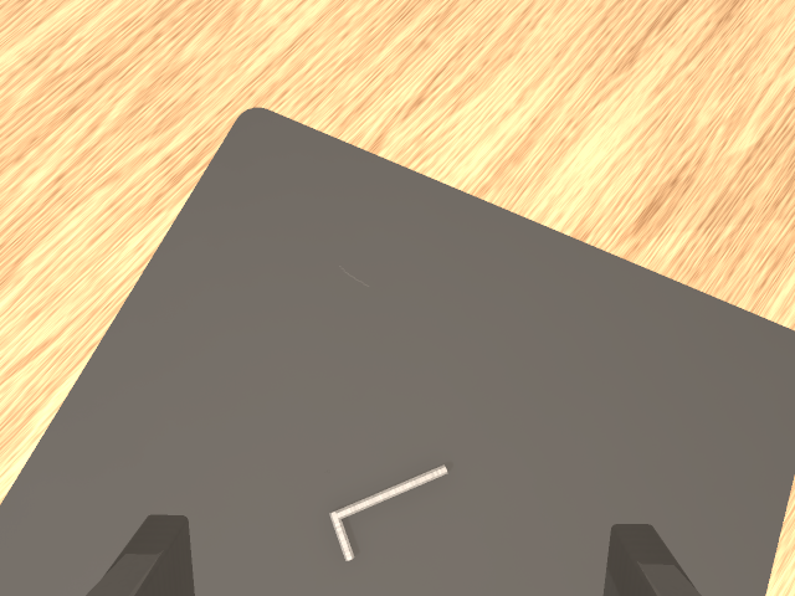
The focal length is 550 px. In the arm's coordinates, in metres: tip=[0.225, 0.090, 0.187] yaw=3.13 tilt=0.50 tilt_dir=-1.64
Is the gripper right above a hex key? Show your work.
Hex key: pixel (374, 501)
Spot straight below the gripper: (388, 493)
Gap right in the picture ≈ -0.007 m
Gap up in the picture ≈ -0.003 m
Picture right, in the arm's axes = (cos(yaw), sin(yaw)) = (cos(3.13), sin(3.13)) = (-1.000, 0.012)
Picture up, in the arm's axes = (-sin(yaw), cos(yaw)) = (-0.012, -1.000)
Move = gap right · picture right + gap up · picture up = -0.007 · (-1.000, 0.012) + (-0.003) · (-0.012, -1.000) = (0.007, 0.003) m
New position = tip + move = (0.225, 0.090) + (0.007, 0.003) = (0.232, 0.093) m
Distance to move = √(0.007² + 0.003²) = 0.008 m
Lined up (within 0.02 m)? 0.008 < 0.02, so yes
